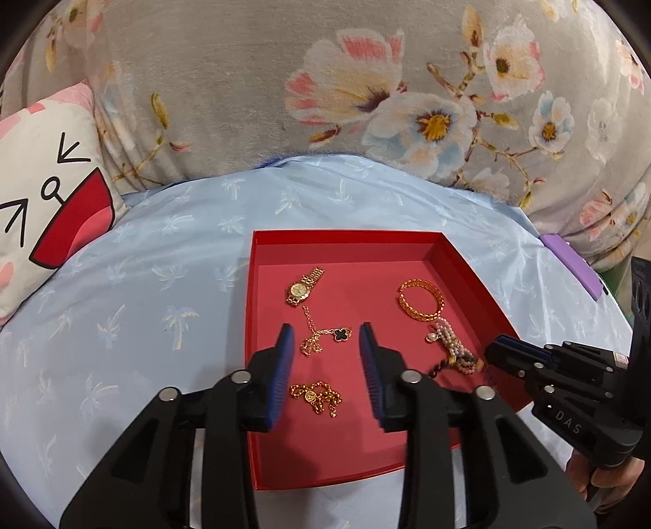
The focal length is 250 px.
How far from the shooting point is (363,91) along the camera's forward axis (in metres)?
0.32

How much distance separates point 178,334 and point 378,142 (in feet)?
1.37

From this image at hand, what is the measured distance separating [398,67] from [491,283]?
363mm

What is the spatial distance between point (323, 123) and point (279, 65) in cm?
12.5

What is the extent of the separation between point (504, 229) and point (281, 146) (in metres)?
0.45

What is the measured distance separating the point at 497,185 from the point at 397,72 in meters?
0.36

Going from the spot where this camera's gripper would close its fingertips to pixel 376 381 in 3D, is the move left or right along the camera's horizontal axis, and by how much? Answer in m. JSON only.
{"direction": "right", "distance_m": 0.018}

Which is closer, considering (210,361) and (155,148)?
(210,361)

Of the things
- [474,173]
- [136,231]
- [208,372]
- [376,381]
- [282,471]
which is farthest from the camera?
[474,173]

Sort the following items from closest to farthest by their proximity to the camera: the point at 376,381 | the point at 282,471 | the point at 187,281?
the point at 376,381, the point at 282,471, the point at 187,281

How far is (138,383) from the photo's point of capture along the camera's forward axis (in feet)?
0.51

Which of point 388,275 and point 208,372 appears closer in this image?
point 208,372

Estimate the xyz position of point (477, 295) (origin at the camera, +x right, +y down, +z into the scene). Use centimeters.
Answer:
(17.2, 3.6, 24.5)

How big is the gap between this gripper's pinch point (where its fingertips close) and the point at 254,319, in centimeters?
10.9

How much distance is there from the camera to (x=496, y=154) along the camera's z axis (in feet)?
1.32

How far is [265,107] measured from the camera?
0.34 metres

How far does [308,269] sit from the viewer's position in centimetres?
29.4

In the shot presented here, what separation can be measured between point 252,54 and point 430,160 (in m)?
0.37

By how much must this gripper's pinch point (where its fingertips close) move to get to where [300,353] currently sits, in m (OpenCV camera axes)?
(-0.023, 0.045, 0.081)

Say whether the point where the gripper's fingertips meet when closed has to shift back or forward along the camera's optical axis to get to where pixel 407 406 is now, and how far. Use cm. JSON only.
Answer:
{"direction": "back", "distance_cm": 6.3}

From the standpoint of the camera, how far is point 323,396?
0.18 metres

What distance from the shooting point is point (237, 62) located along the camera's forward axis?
0.867 ft

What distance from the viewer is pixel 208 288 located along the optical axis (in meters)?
0.26

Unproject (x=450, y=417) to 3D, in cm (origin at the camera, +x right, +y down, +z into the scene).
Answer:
(4.0, 5.0, 6.2)

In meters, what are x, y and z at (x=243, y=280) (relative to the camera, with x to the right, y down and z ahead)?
(-0.093, 0.019, 0.272)

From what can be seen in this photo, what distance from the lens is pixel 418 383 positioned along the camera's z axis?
0.235ft

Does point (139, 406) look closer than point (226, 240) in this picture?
Yes
